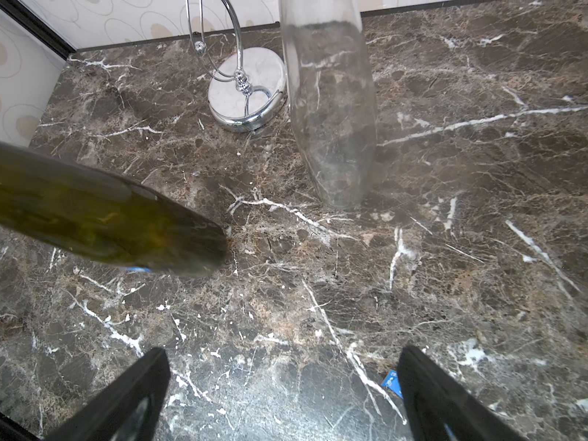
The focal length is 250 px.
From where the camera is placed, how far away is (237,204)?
0.375 metres

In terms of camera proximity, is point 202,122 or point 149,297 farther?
point 202,122

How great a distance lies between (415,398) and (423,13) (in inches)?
18.91

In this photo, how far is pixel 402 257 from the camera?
0.991 feet

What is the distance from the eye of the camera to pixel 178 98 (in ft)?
1.526

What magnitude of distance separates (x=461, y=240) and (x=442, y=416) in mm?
266

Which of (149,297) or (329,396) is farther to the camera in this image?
(149,297)

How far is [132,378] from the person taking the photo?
0.241 feet

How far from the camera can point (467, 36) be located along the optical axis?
0.354m

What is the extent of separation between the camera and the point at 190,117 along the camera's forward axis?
44.5cm

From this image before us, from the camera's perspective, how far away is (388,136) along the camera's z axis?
344 millimetres

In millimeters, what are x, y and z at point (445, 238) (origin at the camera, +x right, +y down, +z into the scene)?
(175, 20, 296)

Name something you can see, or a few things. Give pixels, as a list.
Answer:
- loose blue label strip [391, 381]

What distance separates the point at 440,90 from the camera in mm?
343

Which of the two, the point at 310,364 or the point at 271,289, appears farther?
the point at 271,289

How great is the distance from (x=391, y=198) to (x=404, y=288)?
0.105 meters

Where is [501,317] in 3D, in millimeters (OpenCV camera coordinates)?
(214, 94, 266)

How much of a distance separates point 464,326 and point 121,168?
579 mm
